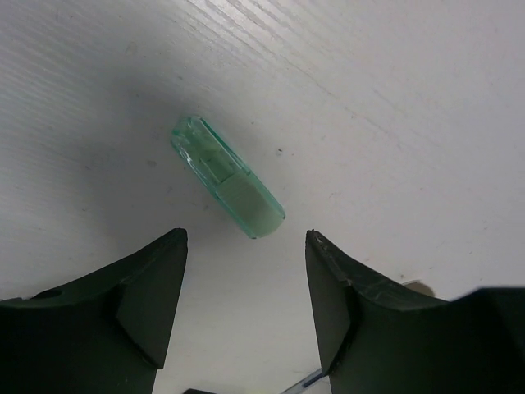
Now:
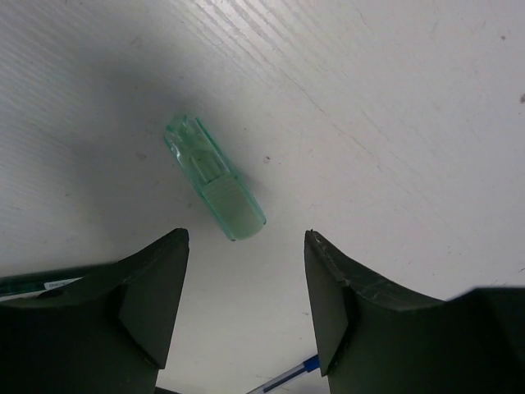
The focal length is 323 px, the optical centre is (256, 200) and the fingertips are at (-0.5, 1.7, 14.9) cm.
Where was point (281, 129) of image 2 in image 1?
[290, 118]
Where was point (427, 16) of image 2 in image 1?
out of view
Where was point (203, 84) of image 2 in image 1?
[204, 82]
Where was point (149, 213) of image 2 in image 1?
[166, 220]
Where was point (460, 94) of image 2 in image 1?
[481, 57]
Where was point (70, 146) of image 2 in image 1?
[79, 161]
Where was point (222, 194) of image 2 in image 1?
[237, 192]
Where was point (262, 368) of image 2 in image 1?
[299, 364]
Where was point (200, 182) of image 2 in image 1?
[213, 183]
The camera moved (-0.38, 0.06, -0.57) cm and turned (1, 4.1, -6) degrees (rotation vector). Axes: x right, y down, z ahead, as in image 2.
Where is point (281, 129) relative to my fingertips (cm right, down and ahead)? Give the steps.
In image 1: (290, 118)
Lens distortion: small
Corrected for the turn = (290, 118) rotated by (-1, -4.1, 6) degrees = (275, 127)
Parallax in x = 275 - 281 = -6 px, too small to triangulate
Estimated depth: about 18.3 cm
Right of the camera = (x - centre x) * depth / focal length = (281 - 256) * 18.3 / 323 = 1.4 cm
Down from the camera = (y - centre y) * depth / focal length = (129 - 200) * 18.3 / 323 = -4.0 cm
Offset = (right, down, depth) - fingertips = (1.4, -4.0, 18.3) - (-0.5, 1.7, 14.9) = (1.9, -5.7, 3.4) cm
Between the fingers? no
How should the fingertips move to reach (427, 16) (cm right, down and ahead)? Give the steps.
In image 1: out of view, so can't triangulate
Estimated depth: about 17.0 cm
Right of the camera: about 9.2 cm
Down from the camera: about -9.8 cm
Offset = (right, down, depth) - fingertips = (9.2, -9.8, 17.0) - (-0.5, 1.7, 14.9) = (9.7, -11.5, 2.1) cm
Between the fingers? no
